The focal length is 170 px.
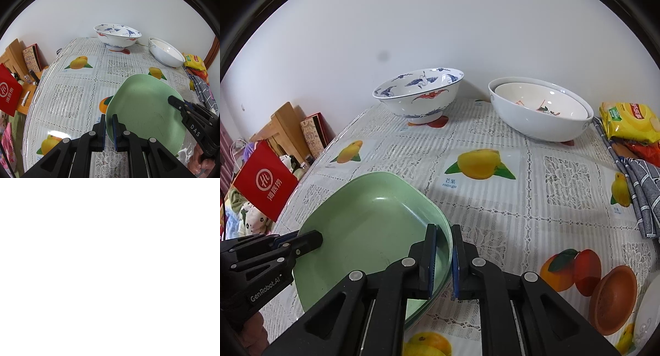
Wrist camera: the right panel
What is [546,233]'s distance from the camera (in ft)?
0.49

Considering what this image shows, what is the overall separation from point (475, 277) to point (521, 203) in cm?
13.1

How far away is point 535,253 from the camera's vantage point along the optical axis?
0.14 metres

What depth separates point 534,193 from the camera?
181mm

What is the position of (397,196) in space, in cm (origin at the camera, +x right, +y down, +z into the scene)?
(-4.6, 1.0, 16.6)

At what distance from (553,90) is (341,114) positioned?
657 mm

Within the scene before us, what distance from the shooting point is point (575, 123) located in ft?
0.54

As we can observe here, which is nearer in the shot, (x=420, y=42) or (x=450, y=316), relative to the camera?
(x=450, y=316)

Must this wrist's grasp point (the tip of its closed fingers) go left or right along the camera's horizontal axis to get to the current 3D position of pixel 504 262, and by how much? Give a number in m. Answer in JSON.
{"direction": "right", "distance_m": 0.055}

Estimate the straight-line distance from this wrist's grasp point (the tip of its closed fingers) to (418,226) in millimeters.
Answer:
32

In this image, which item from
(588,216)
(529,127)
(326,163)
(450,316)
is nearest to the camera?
(450,316)

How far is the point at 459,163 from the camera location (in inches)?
8.53

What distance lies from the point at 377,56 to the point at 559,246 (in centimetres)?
53.8

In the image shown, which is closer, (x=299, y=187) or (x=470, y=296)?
(x=470, y=296)

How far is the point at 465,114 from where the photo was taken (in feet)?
1.04

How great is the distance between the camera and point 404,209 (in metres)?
0.16

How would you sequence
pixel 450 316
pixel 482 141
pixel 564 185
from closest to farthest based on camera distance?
pixel 450 316, pixel 564 185, pixel 482 141

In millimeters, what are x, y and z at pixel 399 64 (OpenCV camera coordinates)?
(-111, -312, 340)

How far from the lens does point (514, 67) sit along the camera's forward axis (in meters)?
0.28

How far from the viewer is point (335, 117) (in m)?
0.51

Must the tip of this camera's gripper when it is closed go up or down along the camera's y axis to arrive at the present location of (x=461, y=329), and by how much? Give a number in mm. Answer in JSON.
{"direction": "down", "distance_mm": 87}

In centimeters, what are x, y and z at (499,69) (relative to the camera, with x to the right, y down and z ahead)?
(12.4, -26.3, 29.7)

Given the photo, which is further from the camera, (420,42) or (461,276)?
(420,42)

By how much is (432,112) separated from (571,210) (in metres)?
0.26

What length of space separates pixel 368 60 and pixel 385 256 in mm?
482

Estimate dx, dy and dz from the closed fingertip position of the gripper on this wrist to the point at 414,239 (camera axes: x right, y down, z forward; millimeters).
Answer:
(-27, 11, 16)

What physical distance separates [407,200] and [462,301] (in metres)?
0.11
